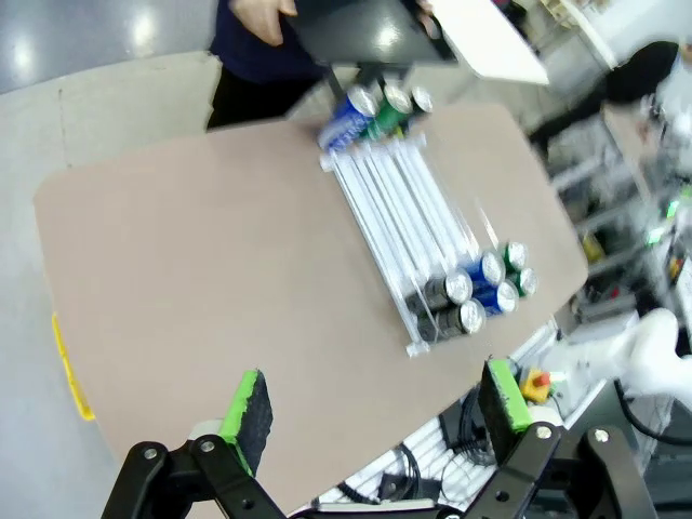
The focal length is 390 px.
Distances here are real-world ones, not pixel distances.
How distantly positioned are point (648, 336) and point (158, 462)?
974 mm

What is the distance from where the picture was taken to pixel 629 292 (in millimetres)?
2170

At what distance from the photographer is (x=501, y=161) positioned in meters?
0.930

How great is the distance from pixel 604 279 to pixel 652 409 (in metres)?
1.593

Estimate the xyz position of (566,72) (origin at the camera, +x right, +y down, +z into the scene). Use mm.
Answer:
(2199, -1912, 3148)

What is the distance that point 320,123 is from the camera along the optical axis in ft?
2.312

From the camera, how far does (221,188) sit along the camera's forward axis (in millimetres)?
584

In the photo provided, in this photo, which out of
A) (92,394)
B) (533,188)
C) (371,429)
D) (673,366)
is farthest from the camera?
(533,188)

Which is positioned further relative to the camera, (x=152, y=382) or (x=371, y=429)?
(x=371, y=429)

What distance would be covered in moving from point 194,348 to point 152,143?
1.263 meters

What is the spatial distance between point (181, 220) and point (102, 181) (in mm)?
142

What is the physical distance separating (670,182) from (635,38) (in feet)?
5.565

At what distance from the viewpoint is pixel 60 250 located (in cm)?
45.0

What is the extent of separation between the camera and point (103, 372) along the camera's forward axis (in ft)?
1.436

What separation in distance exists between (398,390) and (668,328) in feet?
2.215

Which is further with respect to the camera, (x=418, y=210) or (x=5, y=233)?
(x=5, y=233)

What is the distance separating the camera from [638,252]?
167.2 cm

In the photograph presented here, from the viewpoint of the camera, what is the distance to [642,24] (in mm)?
2190

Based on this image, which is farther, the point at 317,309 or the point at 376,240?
the point at 376,240

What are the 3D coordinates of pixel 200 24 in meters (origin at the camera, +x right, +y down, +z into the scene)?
(-0.774, -1.286, 1.724)

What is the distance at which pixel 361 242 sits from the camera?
0.667 metres

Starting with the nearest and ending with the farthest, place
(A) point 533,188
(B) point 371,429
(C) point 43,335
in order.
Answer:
1. (B) point 371,429
2. (A) point 533,188
3. (C) point 43,335

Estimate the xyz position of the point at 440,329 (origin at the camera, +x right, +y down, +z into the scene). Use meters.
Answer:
(0.149, 0.101, 0.595)
